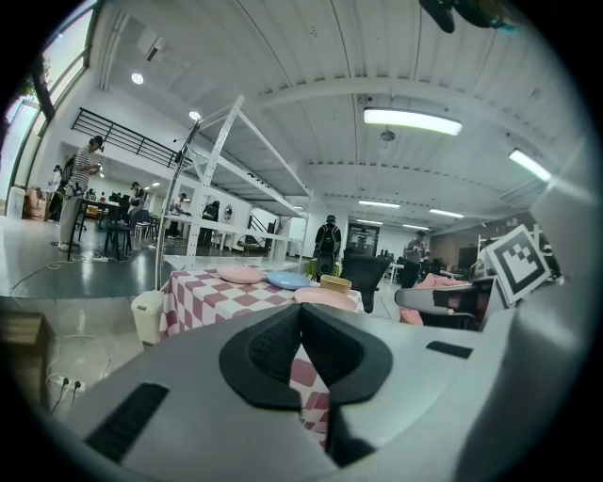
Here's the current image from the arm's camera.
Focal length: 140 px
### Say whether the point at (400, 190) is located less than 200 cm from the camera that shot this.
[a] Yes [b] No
b

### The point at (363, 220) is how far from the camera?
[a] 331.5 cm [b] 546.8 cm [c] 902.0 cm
b

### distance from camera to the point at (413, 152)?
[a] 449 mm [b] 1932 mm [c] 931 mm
b

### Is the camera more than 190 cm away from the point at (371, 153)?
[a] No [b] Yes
b

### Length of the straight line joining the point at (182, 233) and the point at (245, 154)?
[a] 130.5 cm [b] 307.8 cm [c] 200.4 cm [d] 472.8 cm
d

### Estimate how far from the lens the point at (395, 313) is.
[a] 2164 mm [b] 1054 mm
a

